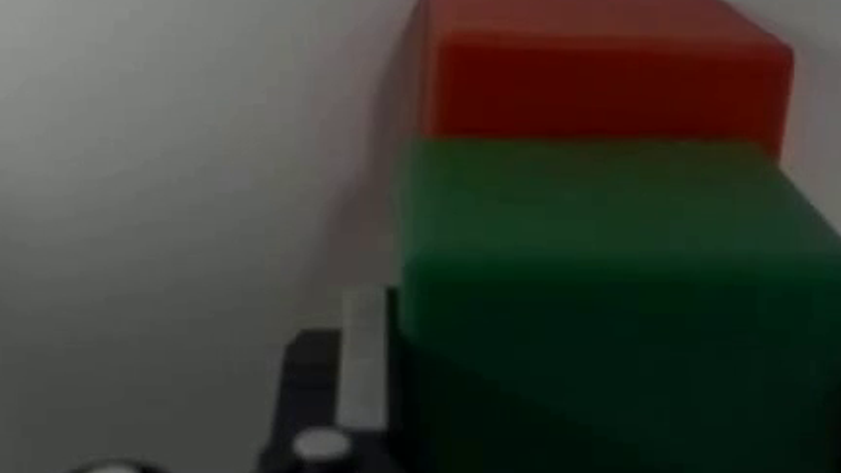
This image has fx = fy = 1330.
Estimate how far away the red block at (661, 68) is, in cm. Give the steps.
Real size ≈ 5.2 cm
Edges: (425, 53), (790, 77)
Size in the image = √((790 − 425)² + (77 − 53)²) = 366 px
Depth = focal length × real size ÷ size in the image = 1330 × 5.2 ÷ 366 = 18.9 cm
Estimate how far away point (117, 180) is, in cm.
24.4
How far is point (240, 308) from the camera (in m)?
0.252
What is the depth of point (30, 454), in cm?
26.3
